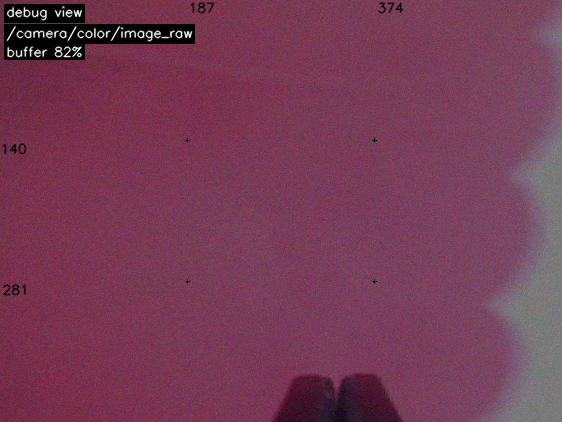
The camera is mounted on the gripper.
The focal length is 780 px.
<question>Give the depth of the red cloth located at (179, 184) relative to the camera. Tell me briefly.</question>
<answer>I'd say 0.187 m.</answer>
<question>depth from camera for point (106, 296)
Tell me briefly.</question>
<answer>Its depth is about 0.193 m.</answer>
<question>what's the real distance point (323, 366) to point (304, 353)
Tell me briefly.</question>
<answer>Straight line: 0.006 m.</answer>
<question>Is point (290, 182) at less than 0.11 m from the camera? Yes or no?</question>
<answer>No</answer>
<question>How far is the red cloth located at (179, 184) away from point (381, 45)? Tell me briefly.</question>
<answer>Best guess: 0.058 m.</answer>
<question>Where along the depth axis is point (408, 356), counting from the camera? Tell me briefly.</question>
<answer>It's roughly 0.201 m from the lens.</answer>
